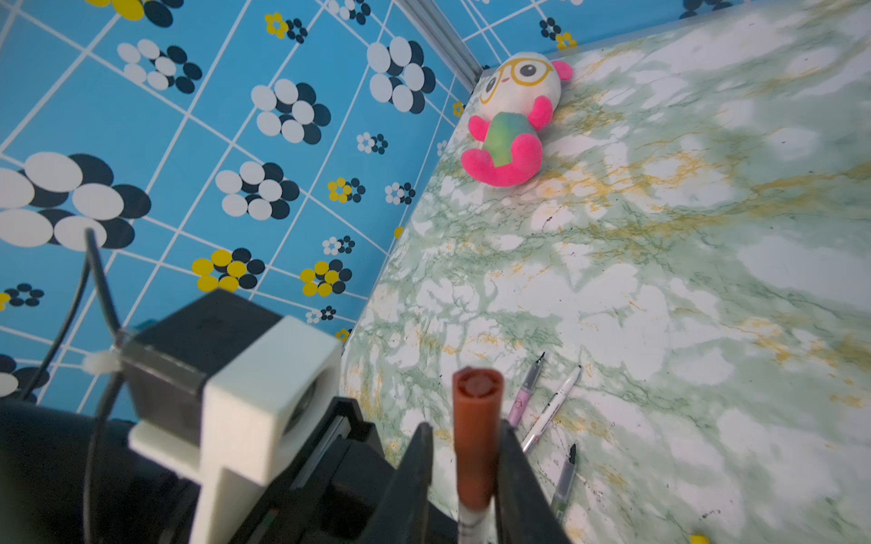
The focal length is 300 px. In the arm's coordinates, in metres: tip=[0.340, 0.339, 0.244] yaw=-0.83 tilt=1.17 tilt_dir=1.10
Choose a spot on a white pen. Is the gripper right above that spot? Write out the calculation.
White pen: pixel (558, 399)
Spot straight below the gripper: (457, 436)
Offset right in the image: about -0.057 m, ignoring height (the point only appears right of the landing spot because of the viewpoint)
Offset up in the image: about 0.047 m
Image right, in the arm's axes = (cos(yaw), sin(yaw)) = (cos(-0.83), sin(-0.83)) = (0.675, -0.738)
Image up, in the arm's axes = (-sin(yaw), cos(yaw)) = (0.738, 0.675)
Move = offset right * image right + offset up * image up = -0.057 * (0.675, -0.738) + 0.047 * (0.738, 0.675) = (-0.004, 0.074) m
Target = tip + move = (0.340, 0.339) + (-0.004, 0.074) = (0.336, 0.413) m
Length of the move = sqrt((-0.004)^2 + 0.074^2) = 0.074 m
Lined up (within 0.02 m)? 0.074 >= 0.02, so no
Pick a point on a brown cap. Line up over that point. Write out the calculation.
Brown cap: pixel (479, 384)
Spot straight below the gripper: (457, 436)
Offset right in the image: about 0.026 m
Offset up in the image: about 0.008 m
Image right, in the arm's axes = (cos(yaw), sin(yaw)) = (cos(-0.83), sin(-0.83)) = (0.675, -0.738)
Image up, in the arm's axes = (-sin(yaw), cos(yaw)) = (0.738, 0.675)
Move = offset right * image right + offset up * image up = 0.026 * (0.675, -0.738) + 0.008 * (0.738, 0.675) = (0.023, -0.014) m
Target = tip + move = (0.340, 0.339) + (0.023, -0.014) = (0.363, 0.325) m
Length of the move = sqrt(0.023^2 + (-0.014)^2) = 0.027 m
Lined up before the move (within 0.02 m)? 0.027 >= 0.02, so no
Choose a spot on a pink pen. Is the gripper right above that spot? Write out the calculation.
Pink pen: pixel (524, 393)
Spot straight below the gripper: (457, 436)
Offset right in the image: about -0.093 m, ignoring height (the point only appears right of the landing spot because of the viewpoint)
Offset up in the image: about 0.057 m
Image right, in the arm's axes = (cos(yaw), sin(yaw)) = (cos(-0.83), sin(-0.83)) = (0.675, -0.738)
Image up, in the arm's axes = (-sin(yaw), cos(yaw)) = (0.738, 0.675)
Move = offset right * image right + offset up * image up = -0.093 * (0.675, -0.738) + 0.057 * (0.738, 0.675) = (-0.021, 0.107) m
Target = tip + move = (0.340, 0.339) + (-0.021, 0.107) = (0.319, 0.446) m
Length of the move = sqrt((-0.021)^2 + 0.107^2) = 0.109 m
Lined up (within 0.02 m)? 0.109 >= 0.02, so no
